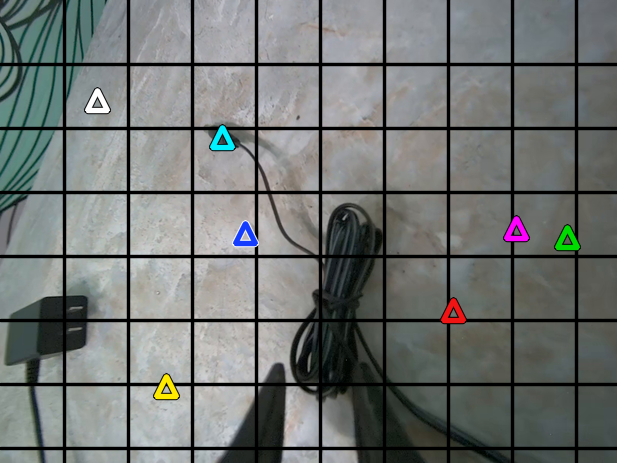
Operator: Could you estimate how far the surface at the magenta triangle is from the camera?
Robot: 8.5 cm
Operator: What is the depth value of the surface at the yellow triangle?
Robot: 15.1 cm
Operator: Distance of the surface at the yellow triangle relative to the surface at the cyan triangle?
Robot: 13.9 cm
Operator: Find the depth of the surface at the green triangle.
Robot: 7.9 cm
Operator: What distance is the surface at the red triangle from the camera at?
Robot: 9.0 cm
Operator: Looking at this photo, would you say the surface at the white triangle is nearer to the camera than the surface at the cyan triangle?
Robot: no
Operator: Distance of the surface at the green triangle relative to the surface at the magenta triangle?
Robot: 1.3 cm
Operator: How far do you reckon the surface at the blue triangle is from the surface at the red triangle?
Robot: 10.1 cm
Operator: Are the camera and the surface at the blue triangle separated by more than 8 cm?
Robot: yes
